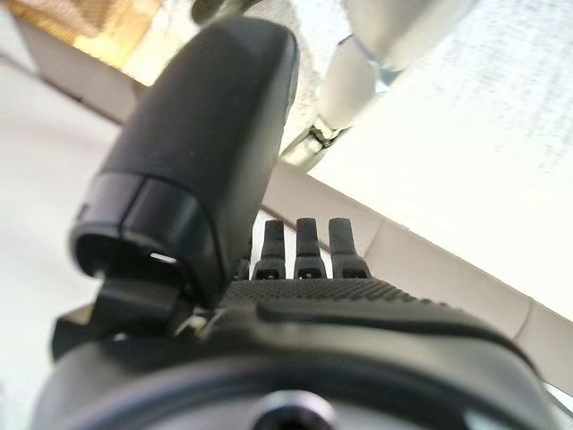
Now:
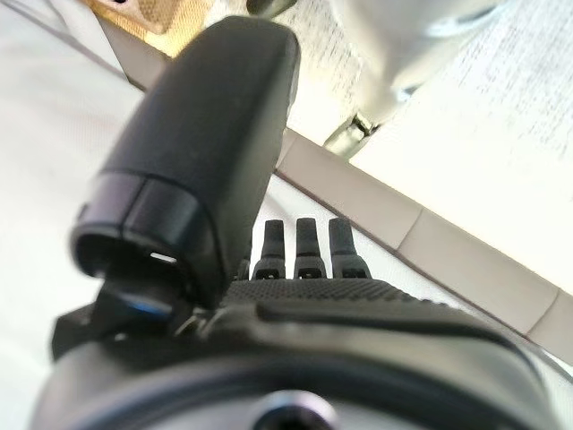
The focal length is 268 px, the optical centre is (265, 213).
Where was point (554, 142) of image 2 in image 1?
[505, 150]
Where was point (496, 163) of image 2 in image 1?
[452, 172]
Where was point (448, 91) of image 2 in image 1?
[401, 102]
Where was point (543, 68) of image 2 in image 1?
[488, 79]
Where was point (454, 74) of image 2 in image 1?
[405, 86]
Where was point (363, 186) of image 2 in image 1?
[323, 196]
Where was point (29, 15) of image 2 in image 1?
out of view
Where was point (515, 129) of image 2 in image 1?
[467, 138]
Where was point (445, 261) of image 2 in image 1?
[415, 274]
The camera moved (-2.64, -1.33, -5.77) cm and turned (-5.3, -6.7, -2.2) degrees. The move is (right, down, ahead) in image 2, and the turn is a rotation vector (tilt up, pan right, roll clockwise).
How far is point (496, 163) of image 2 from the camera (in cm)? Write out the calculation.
In image 1: (452, 172)
Lens distortion: small
With the camera's turn undone = (452, 172) rotated by (5.3, 6.7, 2.2) degrees = (509, 150)
Disparity in x = 509 − 496 = 13 px
Pixels from centre = 509 − 265 = 244 px
Depth = (focal length × move right − pixels from centre × move ahead) ÷ disparity = (268 × (-2.64) − 244 × (-5.77)) ÷ 13 = (-707.52 − (-1407.88)) ÷ 13 = 700.36 ÷ 13 = 53.9 cm
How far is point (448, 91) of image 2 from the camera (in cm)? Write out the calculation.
In image 1: (401, 102)
Lens distortion: small
With the camera's turn undone = (401, 102) rotated by (5.3, 6.7, 2.2) degrees = (456, 69)
Disparity in y = 69 − 91 = -22 px
Pixels from centre = 69 − 213 = -144 px
Depth = (focal length × move down − pixels from centre × move ahead) ÷ disparity = (268 × (-1.33) − (-144) × (-5.77)) ÷ (-22) = (-356.44 − 830.88) ÷ (-22) = -1187.32 ÷ (-22) = 54.0 cm
